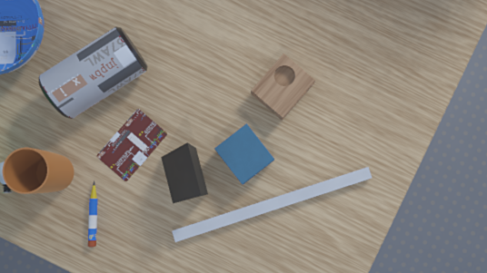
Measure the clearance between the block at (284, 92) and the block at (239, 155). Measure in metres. 0.04
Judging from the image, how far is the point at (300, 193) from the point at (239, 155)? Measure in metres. 0.10
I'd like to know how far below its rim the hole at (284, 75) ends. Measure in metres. 0.01
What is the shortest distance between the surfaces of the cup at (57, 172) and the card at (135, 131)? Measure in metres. 0.03
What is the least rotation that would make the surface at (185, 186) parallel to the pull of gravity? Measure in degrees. 33
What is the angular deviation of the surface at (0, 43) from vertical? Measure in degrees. 90
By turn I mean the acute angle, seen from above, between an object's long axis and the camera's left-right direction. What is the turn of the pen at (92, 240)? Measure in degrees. 89
